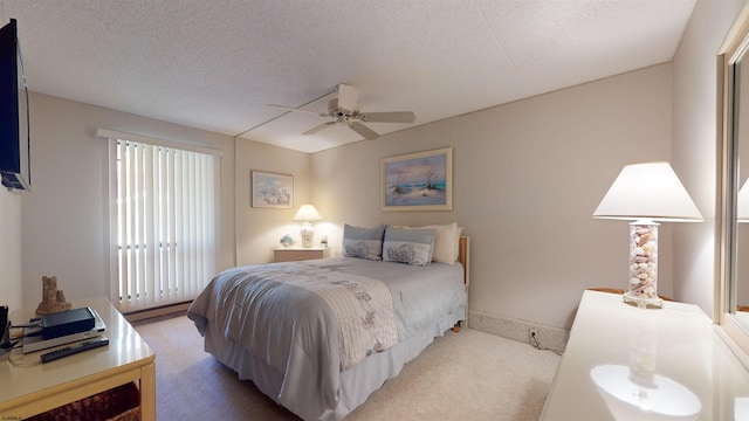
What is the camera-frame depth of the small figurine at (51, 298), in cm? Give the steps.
Edge pixels: (53, 275), (53, 312)
Actual size across the view ~ 18.0 cm
Size in pixels = 312 - 275 = 37 px
Focal length ~ 280 px
Depth = focal length * actual size / size in pixels = 280 * 18.0 / 37 = 136.2 cm
